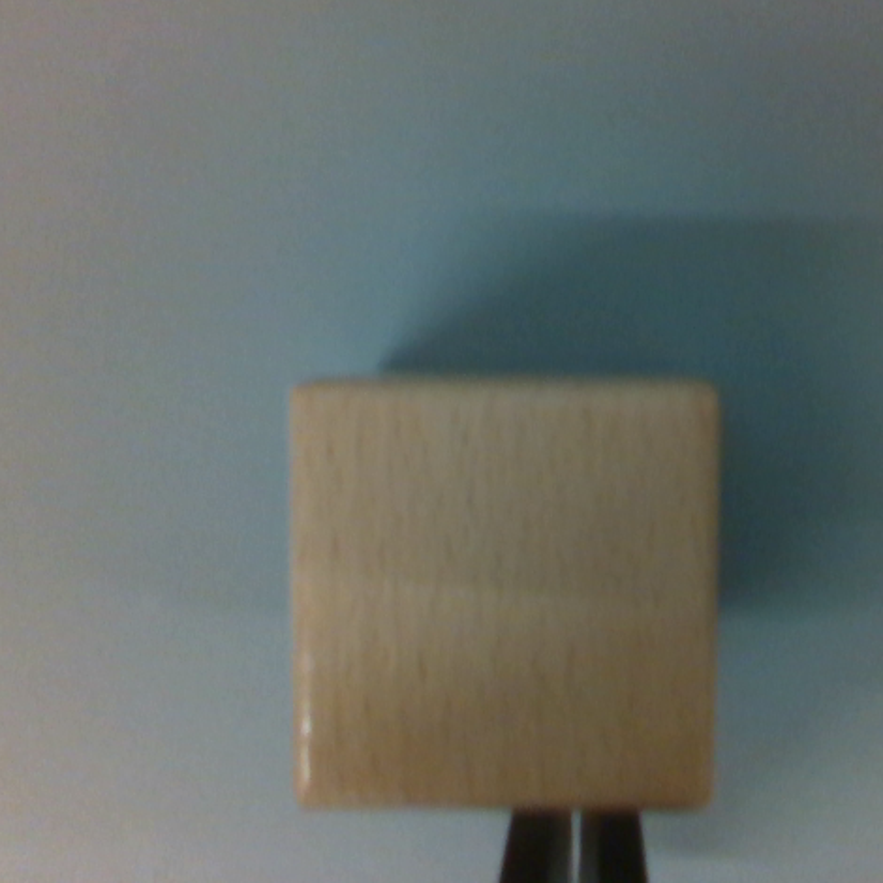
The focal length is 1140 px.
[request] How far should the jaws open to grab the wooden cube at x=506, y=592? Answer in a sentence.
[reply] The estimated width of the wooden cube at x=506, y=592 is 43 mm.
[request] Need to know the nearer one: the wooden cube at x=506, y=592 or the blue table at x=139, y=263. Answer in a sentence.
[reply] Out of the wooden cube at x=506, y=592 and the blue table at x=139, y=263, closest to the camera is the wooden cube.
